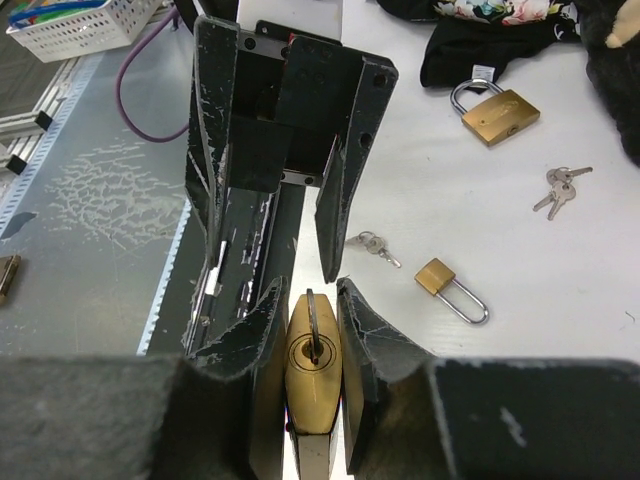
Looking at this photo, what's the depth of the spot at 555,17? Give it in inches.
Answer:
17.5 in.
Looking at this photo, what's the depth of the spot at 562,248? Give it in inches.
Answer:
14.2 in.
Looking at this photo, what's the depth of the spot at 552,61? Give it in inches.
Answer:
18.4 in.
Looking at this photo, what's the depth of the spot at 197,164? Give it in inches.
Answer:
8.5 in.
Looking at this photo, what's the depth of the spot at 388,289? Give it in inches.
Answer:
15.3 in.
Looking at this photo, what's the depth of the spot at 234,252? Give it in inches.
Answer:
18.3 in.
